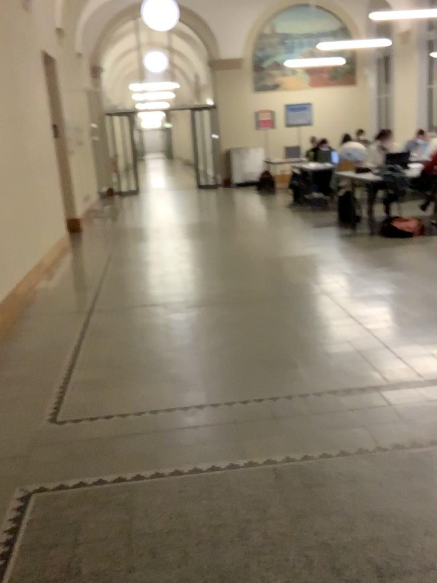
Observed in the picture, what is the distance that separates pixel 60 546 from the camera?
2457mm

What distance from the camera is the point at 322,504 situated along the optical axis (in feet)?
8.59

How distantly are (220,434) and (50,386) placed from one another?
1.31 meters

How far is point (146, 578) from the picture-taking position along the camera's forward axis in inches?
88.3

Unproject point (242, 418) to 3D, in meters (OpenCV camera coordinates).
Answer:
(0.12, 0.65, 3.48)

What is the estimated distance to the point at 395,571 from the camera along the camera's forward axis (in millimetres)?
2169

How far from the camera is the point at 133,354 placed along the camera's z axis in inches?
181

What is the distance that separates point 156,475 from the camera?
2.95 meters

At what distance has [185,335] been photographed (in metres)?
4.95

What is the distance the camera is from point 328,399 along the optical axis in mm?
3645

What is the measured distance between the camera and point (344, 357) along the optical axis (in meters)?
4.29

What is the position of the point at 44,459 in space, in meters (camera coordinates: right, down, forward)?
(-0.81, 0.79, 3.17)

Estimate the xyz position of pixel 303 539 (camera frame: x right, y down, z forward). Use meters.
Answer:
(0.30, 0.88, 2.39)

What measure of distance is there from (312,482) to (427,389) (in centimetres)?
118
